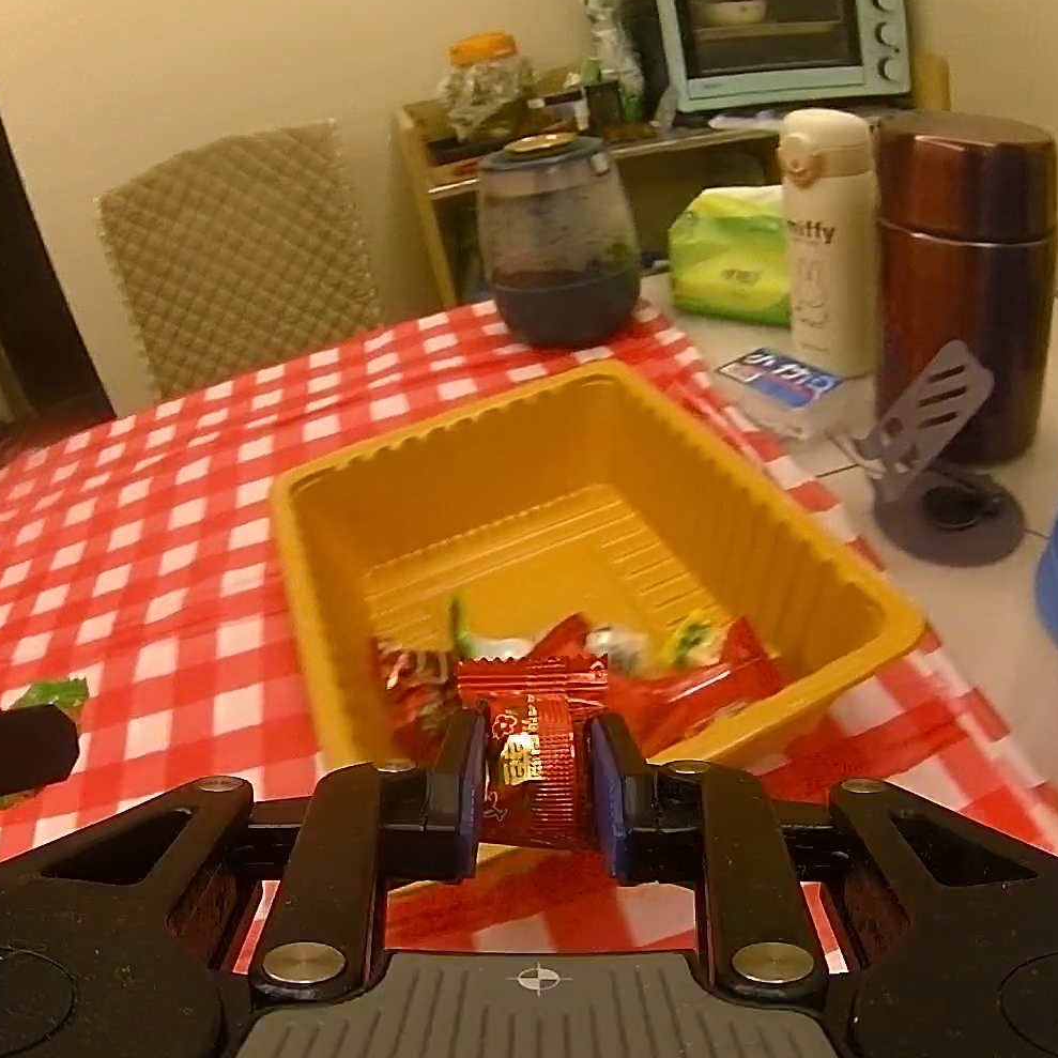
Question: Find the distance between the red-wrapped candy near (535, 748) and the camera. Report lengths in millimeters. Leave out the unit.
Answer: 131

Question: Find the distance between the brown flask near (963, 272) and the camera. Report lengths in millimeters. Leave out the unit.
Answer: 368

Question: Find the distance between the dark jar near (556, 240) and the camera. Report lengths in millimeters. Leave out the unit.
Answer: 584

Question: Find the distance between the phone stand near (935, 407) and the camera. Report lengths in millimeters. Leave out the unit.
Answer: 365

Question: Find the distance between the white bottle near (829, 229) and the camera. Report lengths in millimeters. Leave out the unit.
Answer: 470

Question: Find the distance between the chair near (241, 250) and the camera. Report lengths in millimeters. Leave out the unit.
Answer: 1184

